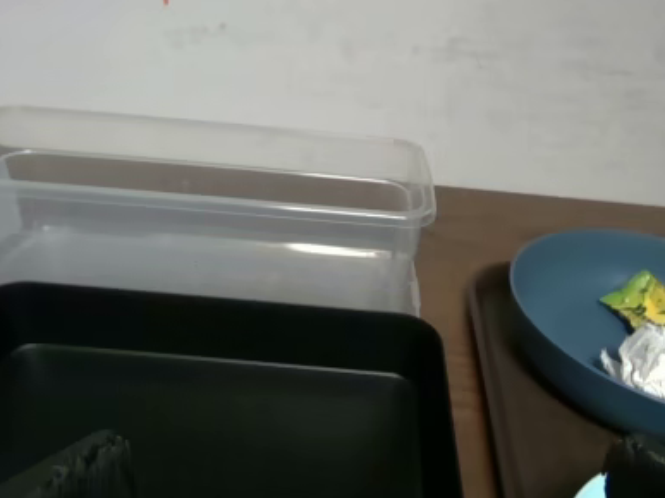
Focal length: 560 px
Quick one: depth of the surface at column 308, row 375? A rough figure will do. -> 13in
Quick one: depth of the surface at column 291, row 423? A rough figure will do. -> 12in
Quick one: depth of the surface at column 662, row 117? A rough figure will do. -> 22in
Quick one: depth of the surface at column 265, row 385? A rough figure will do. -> 13in
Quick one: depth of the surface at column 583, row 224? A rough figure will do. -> 22in
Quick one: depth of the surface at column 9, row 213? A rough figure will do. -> 14in
